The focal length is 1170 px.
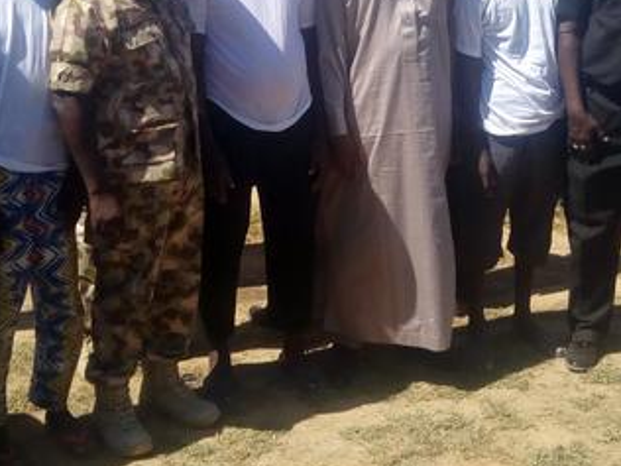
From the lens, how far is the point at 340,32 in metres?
4.18

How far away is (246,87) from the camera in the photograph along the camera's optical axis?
400cm

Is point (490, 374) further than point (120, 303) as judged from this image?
Yes

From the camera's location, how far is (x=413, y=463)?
395 centimetres

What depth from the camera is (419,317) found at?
4492 mm

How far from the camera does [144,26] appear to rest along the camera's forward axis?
3578 mm

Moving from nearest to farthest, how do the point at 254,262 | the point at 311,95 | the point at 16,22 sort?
the point at 16,22
the point at 311,95
the point at 254,262

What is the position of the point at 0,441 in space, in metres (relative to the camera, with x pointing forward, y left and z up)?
(3.91, 1.02, -0.68)

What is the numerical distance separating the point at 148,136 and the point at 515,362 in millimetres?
1949

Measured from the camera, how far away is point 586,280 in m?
4.65

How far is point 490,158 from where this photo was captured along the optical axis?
4465 millimetres

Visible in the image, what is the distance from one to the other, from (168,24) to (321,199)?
43.3 inches

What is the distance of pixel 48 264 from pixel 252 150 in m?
0.82

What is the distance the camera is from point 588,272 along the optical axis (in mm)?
4632

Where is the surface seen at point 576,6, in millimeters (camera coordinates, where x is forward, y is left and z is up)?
(4241, -976, 828)

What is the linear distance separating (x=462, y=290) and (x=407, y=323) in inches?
17.1

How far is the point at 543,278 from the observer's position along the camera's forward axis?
591 centimetres

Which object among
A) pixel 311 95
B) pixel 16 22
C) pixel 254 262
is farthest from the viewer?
pixel 254 262

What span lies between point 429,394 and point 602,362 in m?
0.78

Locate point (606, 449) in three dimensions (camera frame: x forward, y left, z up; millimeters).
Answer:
(4025, -1011, -737)

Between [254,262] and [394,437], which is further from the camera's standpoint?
[254,262]

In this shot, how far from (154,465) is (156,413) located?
358 mm
